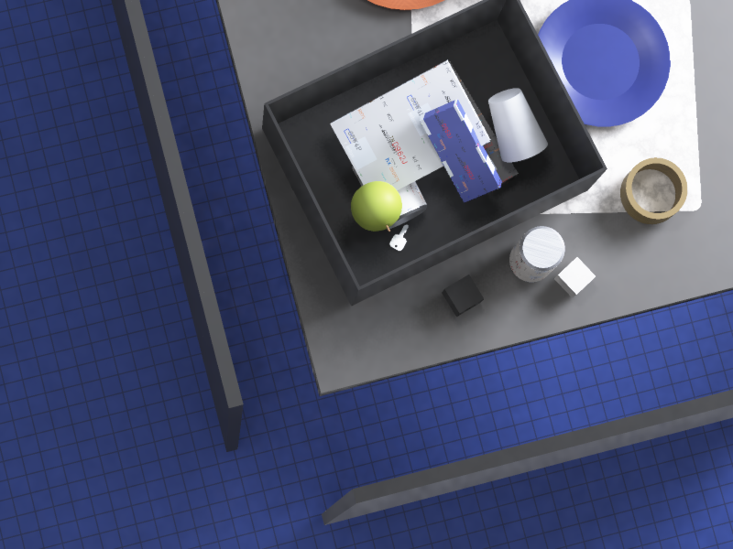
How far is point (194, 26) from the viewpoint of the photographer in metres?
3.93

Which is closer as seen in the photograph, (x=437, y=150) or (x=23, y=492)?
(x=437, y=150)

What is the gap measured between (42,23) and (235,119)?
384 millimetres

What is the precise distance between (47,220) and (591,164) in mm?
1110

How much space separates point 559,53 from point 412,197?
337 mm

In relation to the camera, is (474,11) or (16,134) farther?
(16,134)

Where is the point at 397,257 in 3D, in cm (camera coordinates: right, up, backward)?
(4.6, 2.5, -327.5)

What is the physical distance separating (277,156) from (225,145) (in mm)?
643

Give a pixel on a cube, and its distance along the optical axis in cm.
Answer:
(574, 277), 325.2 cm

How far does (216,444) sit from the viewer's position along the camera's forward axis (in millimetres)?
3825

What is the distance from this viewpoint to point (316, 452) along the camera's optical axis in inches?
150.94

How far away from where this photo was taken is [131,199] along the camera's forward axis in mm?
3877

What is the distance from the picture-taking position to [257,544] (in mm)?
3804

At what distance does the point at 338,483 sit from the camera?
382.9 cm

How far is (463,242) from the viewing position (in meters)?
3.16

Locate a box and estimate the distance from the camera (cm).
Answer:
(460, 151), 316.6 cm

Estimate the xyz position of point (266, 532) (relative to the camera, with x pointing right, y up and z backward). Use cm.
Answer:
(-17.4, -44.9, -380.8)

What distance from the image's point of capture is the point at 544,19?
10.980 feet
